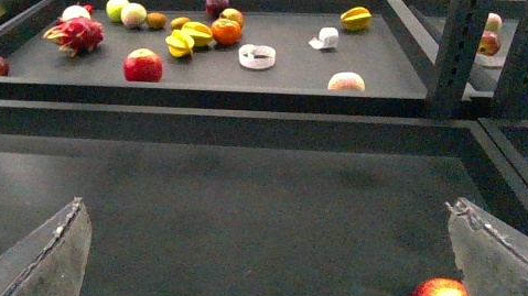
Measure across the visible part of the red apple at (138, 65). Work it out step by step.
True span: about 9.2 cm
Edges: (124, 65), (162, 65)
Span in the image = 162 - 124 = 38 px
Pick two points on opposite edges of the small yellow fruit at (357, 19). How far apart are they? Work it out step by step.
True span: about 9.0 cm
Edges: (341, 19), (370, 19)
Span in the image = 370 - 341 = 29 px
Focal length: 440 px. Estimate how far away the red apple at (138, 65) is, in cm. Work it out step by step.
Distance from the camera = focal length * true span / span in the image = 440 * 9.2 / 38 = 106.5 cm
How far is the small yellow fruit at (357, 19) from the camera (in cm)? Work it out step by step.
Distance from the camera = focal length * true span / span in the image = 440 * 9.0 / 29 = 136.6 cm
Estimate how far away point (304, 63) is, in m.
1.151
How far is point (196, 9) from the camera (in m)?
1.561
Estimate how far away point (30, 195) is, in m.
0.723
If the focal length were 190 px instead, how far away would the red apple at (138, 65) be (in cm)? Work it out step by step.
Distance from the camera = focal length * true span / span in the image = 190 * 9.2 / 38 = 46.0 cm
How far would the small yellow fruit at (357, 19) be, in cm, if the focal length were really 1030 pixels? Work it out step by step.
Distance from the camera = focal length * true span / span in the image = 1030 * 9.0 / 29 = 319.7 cm
